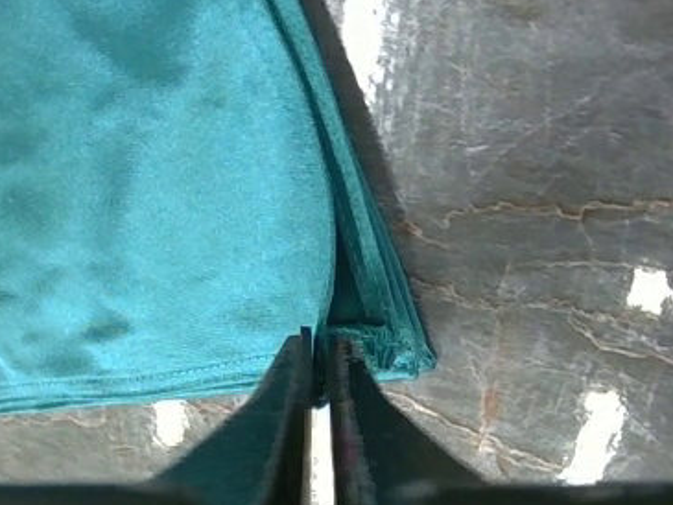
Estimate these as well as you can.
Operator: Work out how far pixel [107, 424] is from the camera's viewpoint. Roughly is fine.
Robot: 23cm.
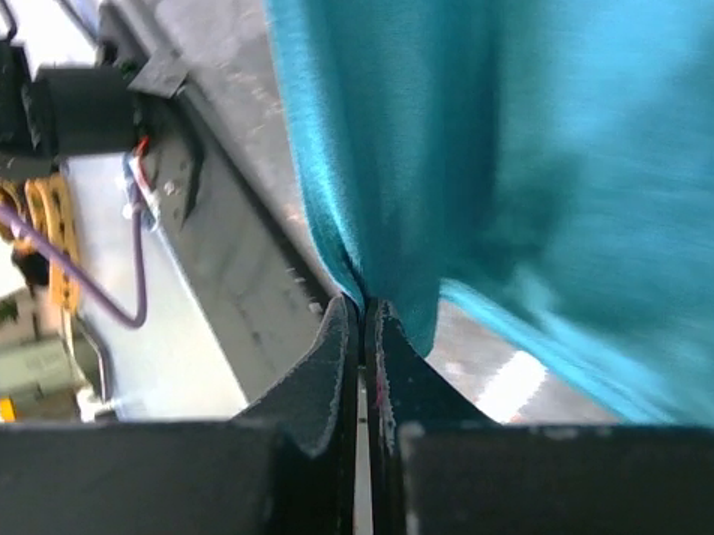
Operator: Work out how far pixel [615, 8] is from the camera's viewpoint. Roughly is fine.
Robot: 13cm.
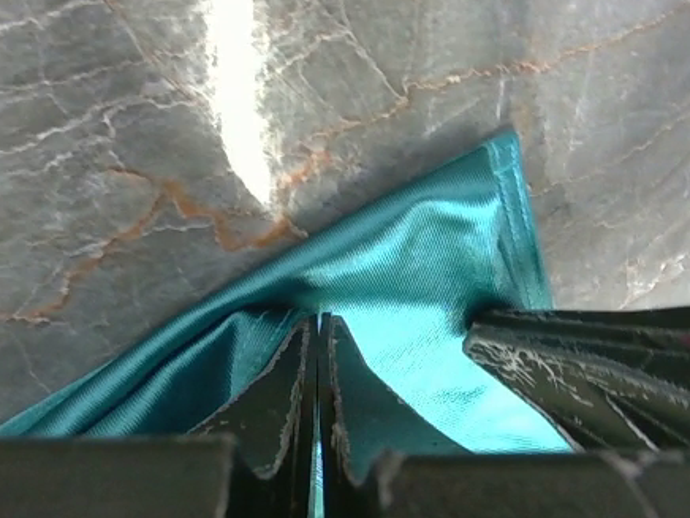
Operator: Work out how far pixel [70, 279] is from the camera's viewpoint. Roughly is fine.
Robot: 12cm.
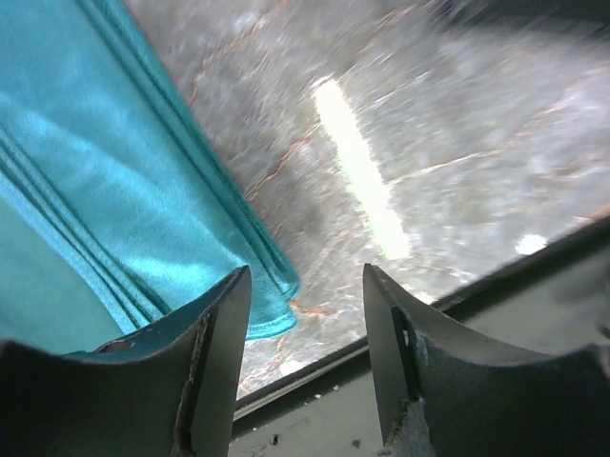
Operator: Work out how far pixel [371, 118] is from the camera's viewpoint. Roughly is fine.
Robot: 17cm.
